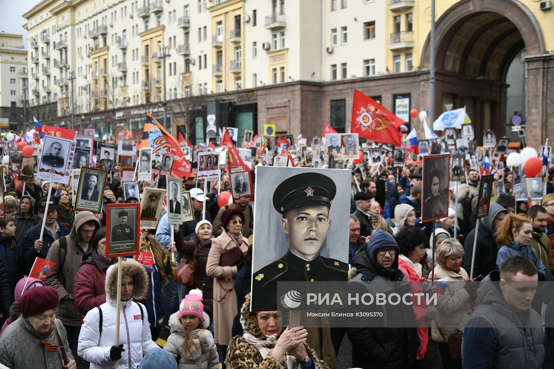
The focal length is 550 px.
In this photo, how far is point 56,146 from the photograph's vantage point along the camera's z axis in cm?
764

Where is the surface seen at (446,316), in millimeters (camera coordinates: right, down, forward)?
(1458, 1140, 4746)

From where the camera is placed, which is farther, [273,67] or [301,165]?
[273,67]

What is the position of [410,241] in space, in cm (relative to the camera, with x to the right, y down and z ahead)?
(128, 54, 530)

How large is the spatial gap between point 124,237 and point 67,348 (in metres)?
0.90

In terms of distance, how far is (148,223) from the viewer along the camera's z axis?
609 centimetres

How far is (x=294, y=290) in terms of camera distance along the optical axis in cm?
329

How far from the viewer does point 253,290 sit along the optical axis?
127 inches

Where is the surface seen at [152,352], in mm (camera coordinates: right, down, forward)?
(-682, 925, 3035)

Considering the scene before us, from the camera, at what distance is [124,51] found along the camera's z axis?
6488 cm

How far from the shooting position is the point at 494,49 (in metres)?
39.6

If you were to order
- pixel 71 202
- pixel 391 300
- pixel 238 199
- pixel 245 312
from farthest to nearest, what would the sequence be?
pixel 71 202
pixel 238 199
pixel 391 300
pixel 245 312

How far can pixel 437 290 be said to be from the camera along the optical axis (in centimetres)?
480

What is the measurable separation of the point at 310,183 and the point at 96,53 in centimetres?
7364

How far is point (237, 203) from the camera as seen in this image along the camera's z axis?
27.8 ft

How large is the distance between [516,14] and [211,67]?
2698cm

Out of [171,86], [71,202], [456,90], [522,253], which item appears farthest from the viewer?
[171,86]

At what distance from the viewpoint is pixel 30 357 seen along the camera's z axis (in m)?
3.59

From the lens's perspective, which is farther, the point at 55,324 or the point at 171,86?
the point at 171,86

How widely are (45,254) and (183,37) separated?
164 feet

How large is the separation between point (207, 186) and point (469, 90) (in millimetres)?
28309

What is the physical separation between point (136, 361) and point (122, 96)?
64.3 metres
